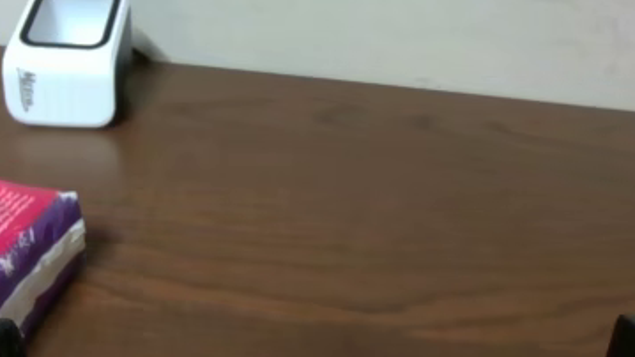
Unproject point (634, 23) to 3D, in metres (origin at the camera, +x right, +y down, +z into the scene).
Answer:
(0.310, -0.152, 0.559)

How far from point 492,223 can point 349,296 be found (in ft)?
0.439

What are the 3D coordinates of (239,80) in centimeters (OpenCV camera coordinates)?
(-7.9, -10.0, 58.3)

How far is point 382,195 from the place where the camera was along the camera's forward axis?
0.431 meters

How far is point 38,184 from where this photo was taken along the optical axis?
1.331ft

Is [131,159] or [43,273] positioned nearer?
[43,273]

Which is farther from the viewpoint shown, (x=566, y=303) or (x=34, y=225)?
(x=566, y=303)

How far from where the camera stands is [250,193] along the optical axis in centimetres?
41.9

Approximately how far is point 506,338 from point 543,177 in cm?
19.3

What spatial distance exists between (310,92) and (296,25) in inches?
2.75

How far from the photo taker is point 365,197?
1.401 ft

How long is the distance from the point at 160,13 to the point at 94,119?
16.1 centimetres

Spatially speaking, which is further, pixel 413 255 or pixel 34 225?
pixel 413 255

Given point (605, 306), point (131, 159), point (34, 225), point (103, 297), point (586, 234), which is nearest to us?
point (34, 225)

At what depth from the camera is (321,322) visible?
32.1 cm

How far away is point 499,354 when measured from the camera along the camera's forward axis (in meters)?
0.312

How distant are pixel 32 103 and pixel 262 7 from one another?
235 millimetres

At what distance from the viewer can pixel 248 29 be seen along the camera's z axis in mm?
579

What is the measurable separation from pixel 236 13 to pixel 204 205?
250mm

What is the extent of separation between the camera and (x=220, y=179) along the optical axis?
0.431 meters

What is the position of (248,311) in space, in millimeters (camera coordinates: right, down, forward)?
(-39, 75, 323)

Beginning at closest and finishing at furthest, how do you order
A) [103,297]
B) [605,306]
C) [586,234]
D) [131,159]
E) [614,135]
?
[103,297], [605,306], [586,234], [131,159], [614,135]

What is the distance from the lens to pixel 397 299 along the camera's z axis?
341 mm
